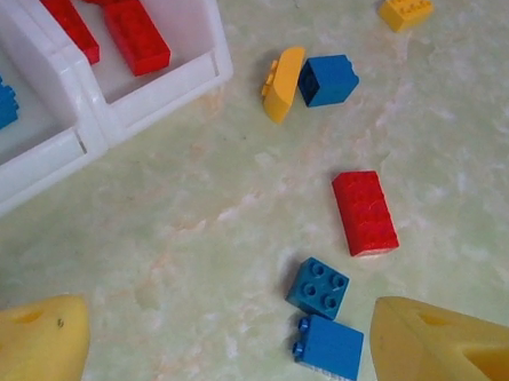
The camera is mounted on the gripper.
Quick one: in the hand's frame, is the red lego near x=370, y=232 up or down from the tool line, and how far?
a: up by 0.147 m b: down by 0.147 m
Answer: b
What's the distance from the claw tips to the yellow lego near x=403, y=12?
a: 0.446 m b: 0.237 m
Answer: a
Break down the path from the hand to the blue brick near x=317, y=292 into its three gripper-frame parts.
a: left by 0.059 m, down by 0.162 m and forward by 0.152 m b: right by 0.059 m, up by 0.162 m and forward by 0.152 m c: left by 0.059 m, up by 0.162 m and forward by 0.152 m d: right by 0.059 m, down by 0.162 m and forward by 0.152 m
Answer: d
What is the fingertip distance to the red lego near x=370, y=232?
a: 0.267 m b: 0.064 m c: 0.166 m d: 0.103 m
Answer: a
